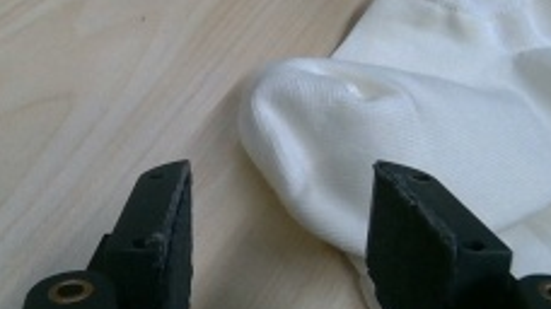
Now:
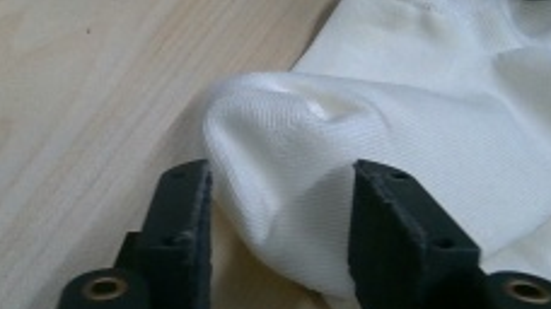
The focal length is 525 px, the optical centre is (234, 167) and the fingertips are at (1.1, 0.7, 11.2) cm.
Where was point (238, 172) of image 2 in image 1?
[282, 142]
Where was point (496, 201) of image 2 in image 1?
[513, 180]
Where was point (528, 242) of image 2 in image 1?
[540, 222]
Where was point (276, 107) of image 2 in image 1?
[318, 87]
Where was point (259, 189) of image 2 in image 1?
[299, 159]
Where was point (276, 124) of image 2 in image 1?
[318, 101]
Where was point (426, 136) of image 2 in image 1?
[452, 118]
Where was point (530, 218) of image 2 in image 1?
[543, 197]
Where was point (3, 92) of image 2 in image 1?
[67, 69]
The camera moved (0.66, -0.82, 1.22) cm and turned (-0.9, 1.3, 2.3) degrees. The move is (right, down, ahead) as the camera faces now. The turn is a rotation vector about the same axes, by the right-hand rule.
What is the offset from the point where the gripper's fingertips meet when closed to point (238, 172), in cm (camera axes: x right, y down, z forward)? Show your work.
In image 1: (282, 142)
Lens distortion: small
Corrected for the turn = (282, 142) rotated by (0.9, -1.3, -2.3) degrees = (269, 132)
Parallax in y = 132 - 172 = -40 px
Pixels from centre = 132 - 167 = -35 px
Depth = (focal length · move down - pixels from centre · move ahead) / parallax = (525 · (-0.82) - (-35) · 1.22) / (-40) = (-430.5 - (-42.7)) / (-40) = -387.8 / (-40) = 9.7 cm
Right of the camera = (x - centre x) · depth / focal length = (238 - 234) · 9.7 / 525 = 0.1 cm
Down from the camera = (y - centre y) · depth / focal length = (172 - 167) · 9.7 / 525 = 0.1 cm
From the fingertips = (right, down, depth) - fingertips = (0.1, 0.1, 9.7) - (1.1, 0.7, 11.2) = (-1.0, -0.6, -1.5) cm
Between the fingers? maybe
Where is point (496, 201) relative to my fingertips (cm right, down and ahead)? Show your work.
In image 1: (513, 180)
Lens distortion: small
Corrected for the turn = (513, 180) rotated by (0.9, -1.3, -2.3) degrees = (498, 161)
Parallax in y = 161 - 201 = -40 px
Pixels from centre = 161 - 167 = -6 px
Depth = (focal length · move down - pixels from centre · move ahead) / parallax = (525 · (-0.82) - (-6) · 1.22) / (-40) = (-430.5 - (-7.32)) / (-40) = -423.18 / (-40) = 10.6 cm
Right of the camera = (x - centre x) · depth / focal length = (496 - 234) · 10.6 / 525 = 5.3 cm
Down from the camera = (y - centre y) · depth / focal length = (201 - 167) · 10.6 / 525 = 0.7 cm
From the fingertips = (right, down, depth) - fingertips = (5.3, 0.7, 10.6) - (1.1, 0.7, 11.2) = (4.2, 0.0, -0.6) cm
Between the fingers? maybe
